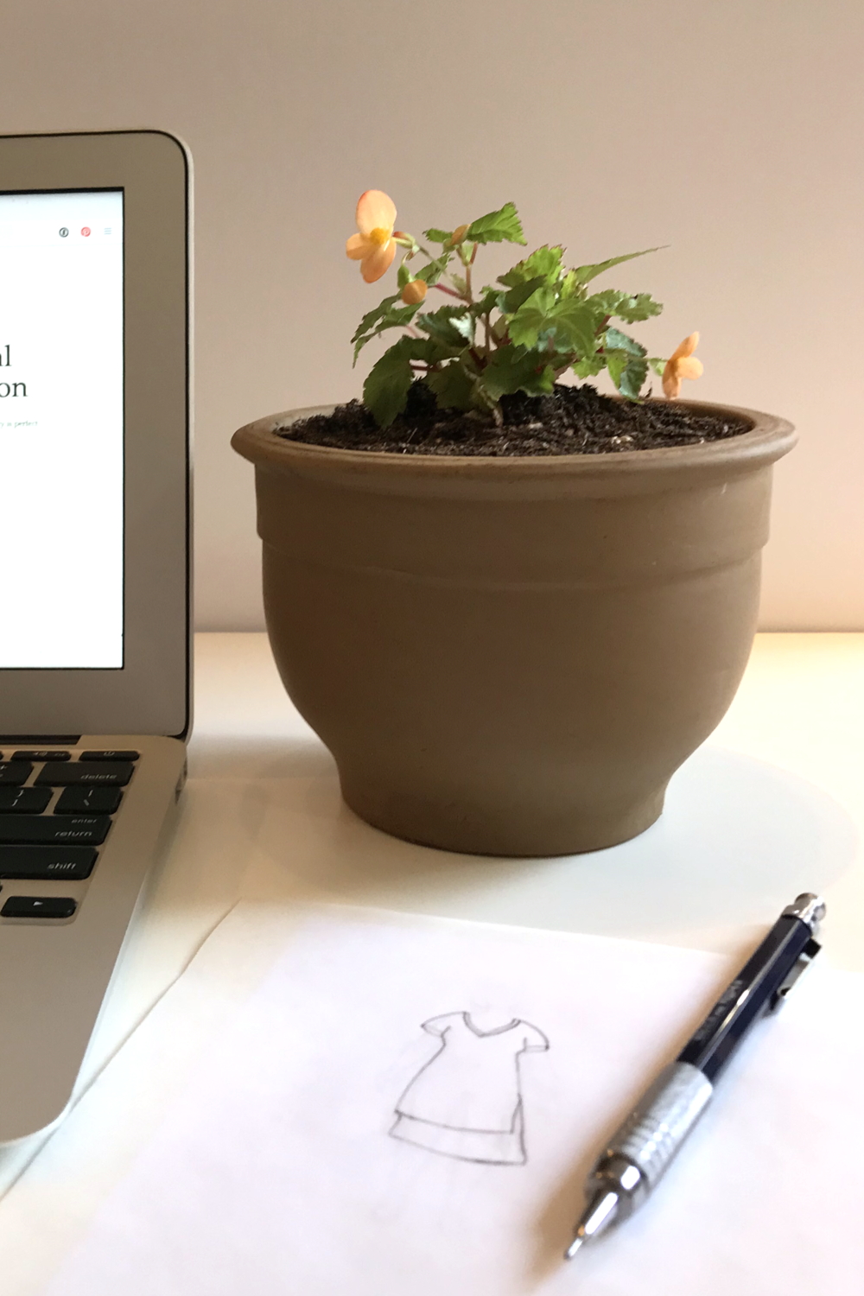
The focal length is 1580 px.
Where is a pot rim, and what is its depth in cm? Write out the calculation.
Pixel: (600, 464)
Endpoints: (238, 453), (790, 448)
Span in pixels = sqrt((790 - 238)**2 + (453 - 448)**2) = 552 px
Real span ~ 14.1 cm
Distance from the camera = focal length * real span / span in pixels = 1580 * 14.1 / 552 = 40.4 cm
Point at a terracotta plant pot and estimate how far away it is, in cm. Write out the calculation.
Pixel: (511, 624)
Endpoints: (271, 639), (757, 608)
Span in pixels = sqrt((757 - 271)**2 + (639 - 608)**2) = 487 px
Real span ~ 12.9 cm
Distance from the camera = focal length * real span / span in pixels = 1580 * 12.9 / 487 = 41.9 cm
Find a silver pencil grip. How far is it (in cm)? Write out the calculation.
Pixel: (651, 1135)
Endpoints: (618, 1213), (695, 1068)
Span in pixels = sqrt((695 - 618)**2 + (1213 - 1068)**2) = 164 px
Real span ~ 3.4 cm
Distance from the camera = focal length * real span / span in pixels = 1580 * 3.4 / 164 = 32.8 cm
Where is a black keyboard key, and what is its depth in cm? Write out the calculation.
Pixel: (85, 774)
Endpoints: (36, 777), (132, 770)
Span in pixels = sqrt((132 - 36)**2 + (777 - 770)**2) = 96 px
Real span ~ 2.8 cm
Distance from the camera = focal length * real span / span in pixels = 1580 * 2.8 / 96 = 46.1 cm
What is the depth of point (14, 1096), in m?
0.336
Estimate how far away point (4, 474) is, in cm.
49.2
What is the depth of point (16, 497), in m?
0.492
